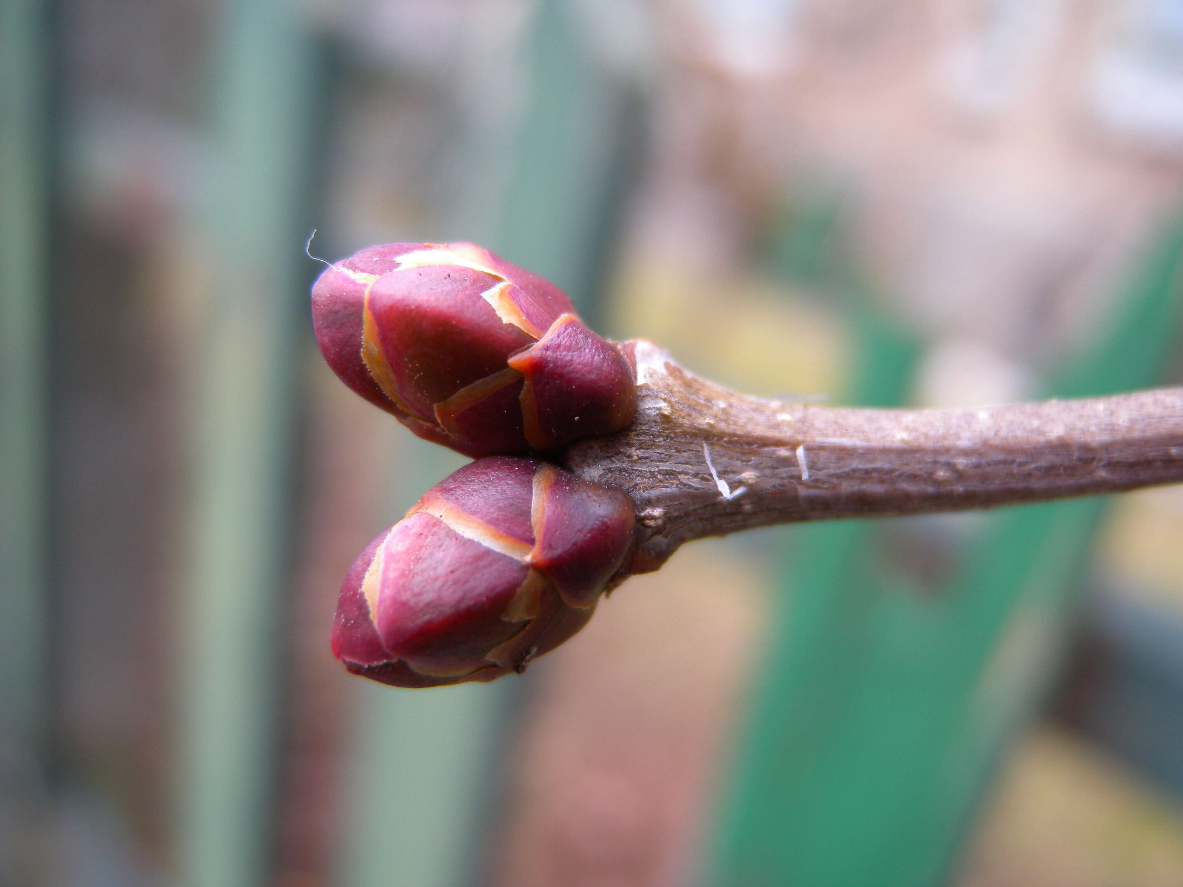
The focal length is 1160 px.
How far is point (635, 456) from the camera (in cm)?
4.1
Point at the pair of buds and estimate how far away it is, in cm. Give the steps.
Position in the image: (500, 503)
Edge pixels: (461, 244), (490, 677)
Apparent span = √((490 − 461)² + (677 − 244)²) = 434 px
Physical span ≈ 1.4 cm
Depth = focal length × physical span / apparent span = 1160 × 1.4 / 434 = 3.7 cm
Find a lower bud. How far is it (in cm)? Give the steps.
Position in the image: (482, 575)
Edge pixels: (335, 653), (626, 497)
Apparent span = √((626 − 335)² + (653 − 497)²) = 330 px
Physical span ≈ 1.1 cm
Depth = focal length × physical span / apparent span = 1160 × 1.1 / 330 = 3.9 cm
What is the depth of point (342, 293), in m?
0.039
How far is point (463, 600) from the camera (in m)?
0.036
